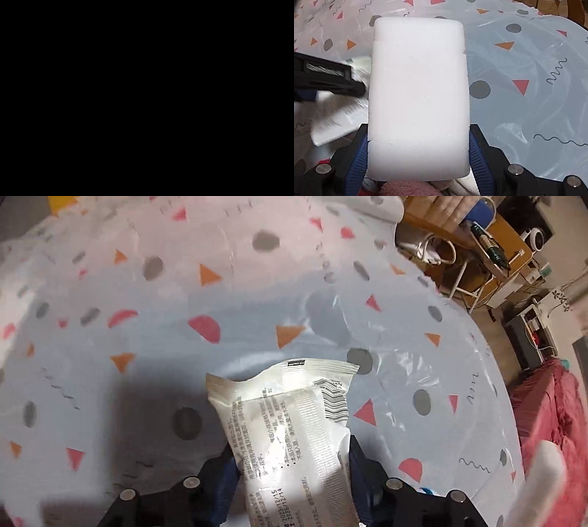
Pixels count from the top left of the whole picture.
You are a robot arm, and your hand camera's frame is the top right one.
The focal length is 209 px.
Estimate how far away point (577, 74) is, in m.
0.258
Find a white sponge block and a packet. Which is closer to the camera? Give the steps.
White sponge block: pixel (418, 93), depth ≈ 11.5 cm
Packet: pixel (337, 117), depth ≈ 18.7 cm
Compare the depths: 11.5 < 18.7
Answer: white sponge block
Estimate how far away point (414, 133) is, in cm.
10.7
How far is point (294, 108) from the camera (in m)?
0.342
